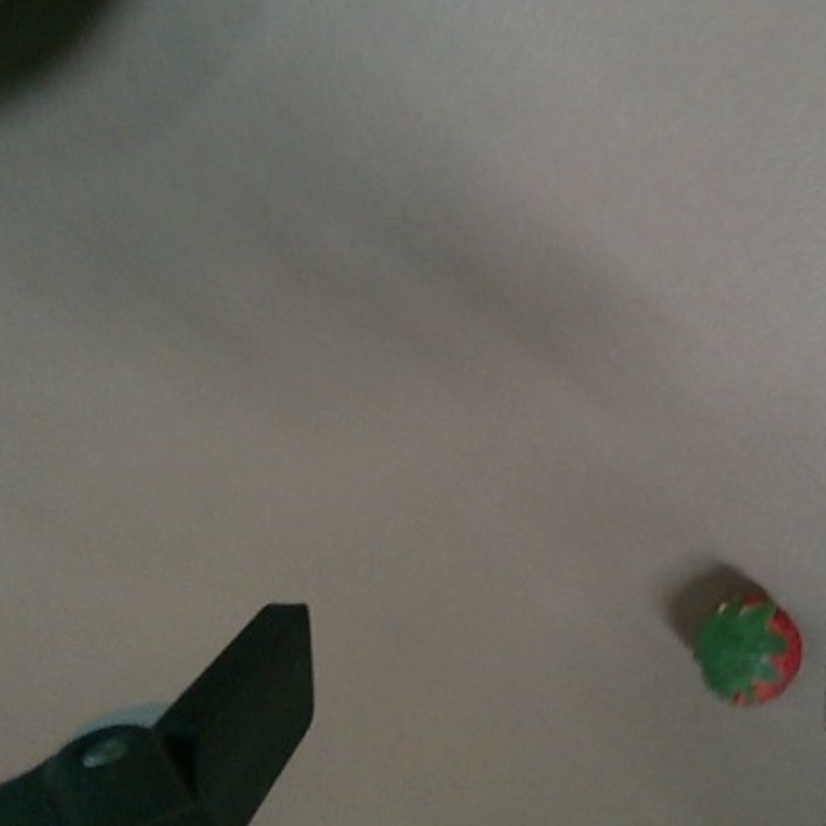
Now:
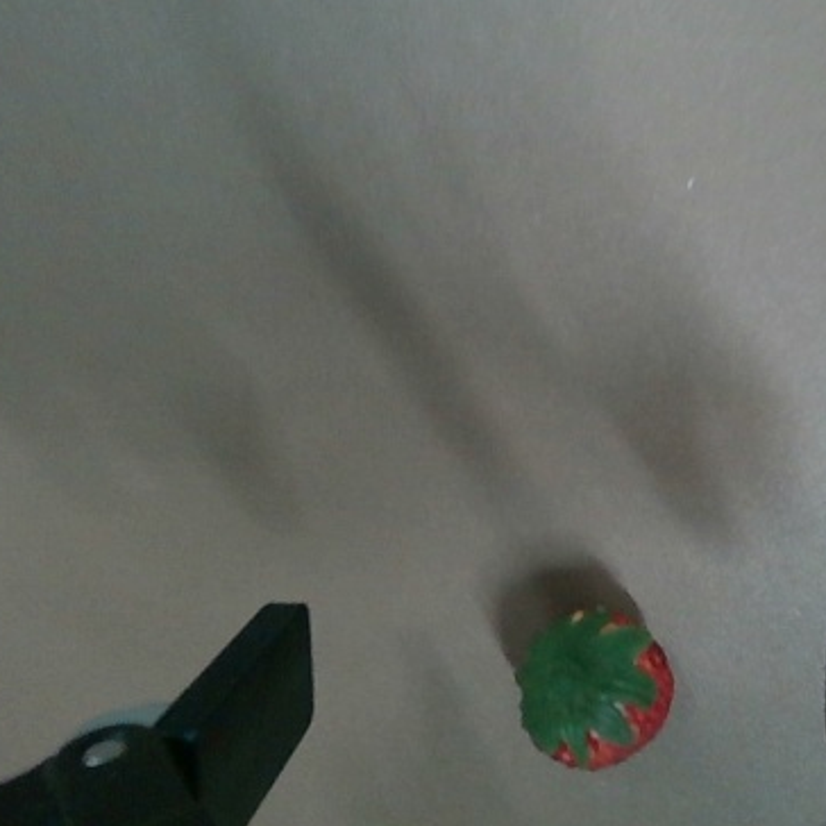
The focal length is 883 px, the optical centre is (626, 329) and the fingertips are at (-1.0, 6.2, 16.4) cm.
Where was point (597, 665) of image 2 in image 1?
[743, 637]
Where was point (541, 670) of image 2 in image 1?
[709, 648]
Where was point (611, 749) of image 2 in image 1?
[769, 688]
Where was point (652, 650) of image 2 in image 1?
[778, 615]
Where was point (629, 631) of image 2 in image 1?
[759, 608]
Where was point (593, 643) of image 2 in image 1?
[735, 622]
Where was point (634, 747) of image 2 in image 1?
[783, 683]
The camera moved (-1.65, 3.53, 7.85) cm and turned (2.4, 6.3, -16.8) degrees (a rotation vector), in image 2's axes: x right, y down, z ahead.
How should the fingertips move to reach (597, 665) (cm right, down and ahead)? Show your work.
Same point in image 1: (743, 637)
Lens distortion: small
Without the rotation = (743, 637) rotated by (-2.4, -6.3, 16.8) degrees = (547, 685)
Disparity in x = 547 - 597 = -50 px
Pixels from centre = 547 - 626 = -79 px
Depth = (focal length * move right - pixels from centre * move ahead) / disparity = (883 * (-1.65) - (-79) * 7.85) / (-50) = (-1456.95 - (-620.15)) / (-50) = -836.8 / (-50) = 16.7 cm
Right of the camera = (x - centre x) * depth / focal length = (597 - 626) * 16.7 / 883 = -0.5 cm
Down from the camera = (y - centre y) * depth / focal length = (665 - 329) * 16.7 / 883 = 6.4 cm
Offset = (right, down, depth) - fingertips = (-0.5, 6.4, 16.7) - (-1.0, 6.2, 16.4) = (0.5, 0.2, 0.3) cm
Between the fingers? yes
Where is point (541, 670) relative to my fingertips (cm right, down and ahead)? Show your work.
Same point in image 1: (709, 648)
Lens distortion: small
Without the rotation = (709, 648) rotated by (-2.4, -6.3, 16.8) degrees = (511, 687)
Disparity in x = 511 - 541 = -30 px
Pixels from centre = 511 - 626 = -115 px
Depth = (focal length * move right - pixels from centre * move ahead) / disparity = (883 * (-1.65) - (-115) * 7.85) / (-30) = (-1456.95 - (-902.75)) / (-30) = -554.2 / (-30) = 18.5 cm
Right of the camera = (x - centre x) * depth / focal length = (541 - 626) * 18.5 / 883 = -1.8 cm
Down from the camera = (y - centre y) * depth / focal length = (670 - 329) * 18.5 / 883 = 7.1 cm
Offset = (right, down, depth) - fingertips = (-1.8, 7.1, 18.5) - (-1.0, 6.2, 16.4) = (-0.8, 0.9, 2.1) cm
Between the fingers? no
